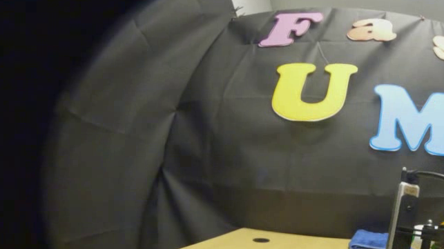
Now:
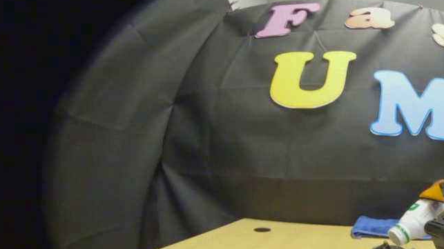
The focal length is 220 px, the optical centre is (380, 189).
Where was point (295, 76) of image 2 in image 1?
[297, 88]
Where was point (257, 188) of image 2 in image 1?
[257, 199]
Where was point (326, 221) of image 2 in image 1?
[325, 233]
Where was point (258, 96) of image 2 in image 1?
[260, 107]
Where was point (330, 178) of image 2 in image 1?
[329, 191]
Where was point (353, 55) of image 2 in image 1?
[354, 68]
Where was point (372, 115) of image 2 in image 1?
[372, 130]
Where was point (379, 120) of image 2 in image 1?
[378, 135]
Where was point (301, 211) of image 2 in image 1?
[300, 222]
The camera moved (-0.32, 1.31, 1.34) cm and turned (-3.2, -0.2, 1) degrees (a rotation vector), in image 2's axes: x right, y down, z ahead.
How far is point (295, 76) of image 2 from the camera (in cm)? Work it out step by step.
In image 1: (297, 88)
Lens distortion: too large to triangulate
Depth by eye ≈ 77.2 cm
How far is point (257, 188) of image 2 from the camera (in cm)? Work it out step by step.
In image 1: (257, 199)
Lens distortion: too large to triangulate
Depth by eye ≈ 79.2 cm
